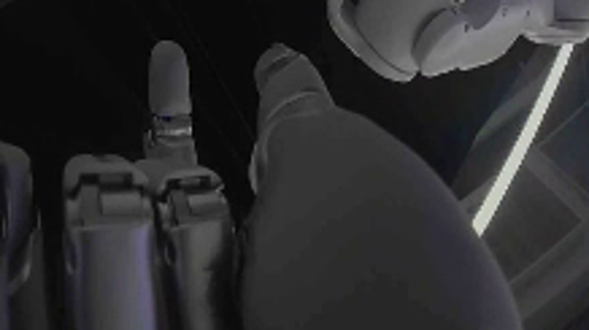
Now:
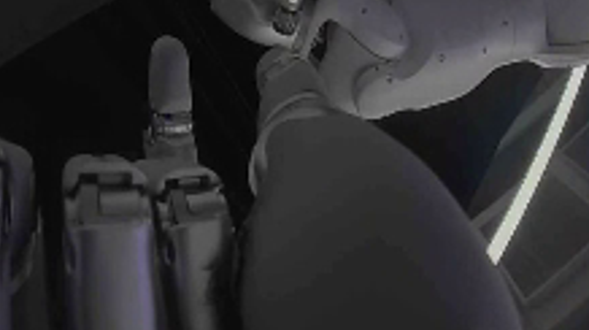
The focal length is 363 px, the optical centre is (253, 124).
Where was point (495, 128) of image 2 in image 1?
[472, 119]
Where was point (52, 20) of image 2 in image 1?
out of view
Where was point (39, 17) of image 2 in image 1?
out of view
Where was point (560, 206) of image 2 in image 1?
[534, 202]
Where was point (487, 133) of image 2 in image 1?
[464, 124]
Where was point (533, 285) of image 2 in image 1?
[505, 277]
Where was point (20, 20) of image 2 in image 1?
out of view
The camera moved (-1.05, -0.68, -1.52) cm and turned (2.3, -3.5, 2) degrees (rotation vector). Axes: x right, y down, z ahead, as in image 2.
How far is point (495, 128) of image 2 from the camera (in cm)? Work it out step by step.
Match in image 1: (472, 119)
Lens distortion: too large to triangulate
Estimated depth ≈ 120.0 cm
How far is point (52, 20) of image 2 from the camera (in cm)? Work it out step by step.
Match in image 1: out of view, so can't triangulate
Estimated depth ≈ 37.1 cm
